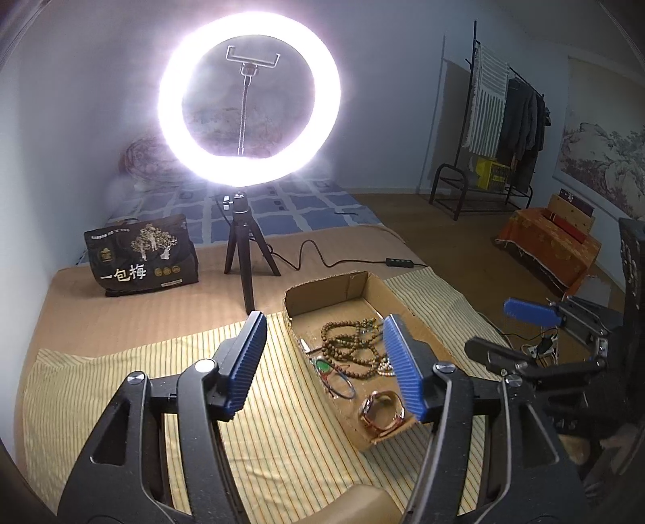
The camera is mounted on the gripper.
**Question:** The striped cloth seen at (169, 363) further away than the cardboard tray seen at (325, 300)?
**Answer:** No

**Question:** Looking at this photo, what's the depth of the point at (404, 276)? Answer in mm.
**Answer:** Approx. 529 mm

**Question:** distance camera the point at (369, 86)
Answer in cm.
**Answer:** Approx. 146.5 cm

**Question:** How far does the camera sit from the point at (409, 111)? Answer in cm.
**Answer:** Approx. 165.8 cm

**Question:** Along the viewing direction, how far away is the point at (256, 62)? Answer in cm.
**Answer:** Approx. 23.6 cm

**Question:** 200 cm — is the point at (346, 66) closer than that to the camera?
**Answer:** Yes

